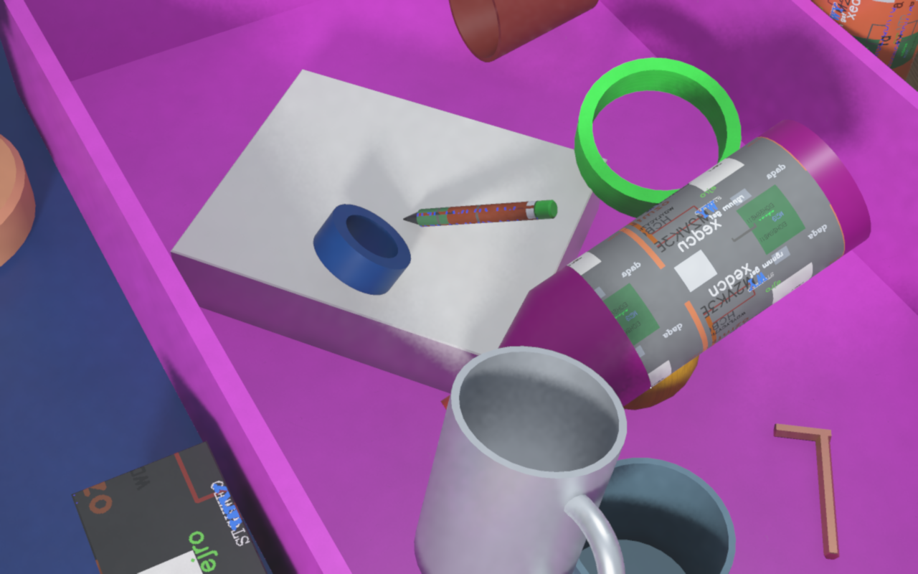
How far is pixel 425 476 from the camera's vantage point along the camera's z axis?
2.127ft

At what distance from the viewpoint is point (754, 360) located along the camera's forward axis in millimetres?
703

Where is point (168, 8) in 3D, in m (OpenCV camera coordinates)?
(-0.191, -0.183, 0.828)

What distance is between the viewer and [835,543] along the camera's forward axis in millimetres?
624

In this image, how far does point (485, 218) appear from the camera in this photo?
0.668m

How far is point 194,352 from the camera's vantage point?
564 mm

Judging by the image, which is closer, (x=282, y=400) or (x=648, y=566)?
(x=648, y=566)

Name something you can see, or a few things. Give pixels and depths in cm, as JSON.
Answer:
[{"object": "box", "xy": [393, 179], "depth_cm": 72.1}]

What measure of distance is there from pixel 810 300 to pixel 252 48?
1.323ft

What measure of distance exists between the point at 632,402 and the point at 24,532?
311mm

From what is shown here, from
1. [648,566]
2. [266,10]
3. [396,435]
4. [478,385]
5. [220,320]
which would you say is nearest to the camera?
[478,385]

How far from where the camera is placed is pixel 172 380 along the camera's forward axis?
676mm

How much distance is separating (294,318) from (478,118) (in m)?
0.211

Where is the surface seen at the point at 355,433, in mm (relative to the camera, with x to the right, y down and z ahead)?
(-54, 77, 664)

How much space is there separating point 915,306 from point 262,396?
37.4 cm

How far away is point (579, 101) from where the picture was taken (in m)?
0.833

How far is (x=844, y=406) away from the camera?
68.5 cm

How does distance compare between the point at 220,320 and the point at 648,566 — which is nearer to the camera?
the point at 648,566
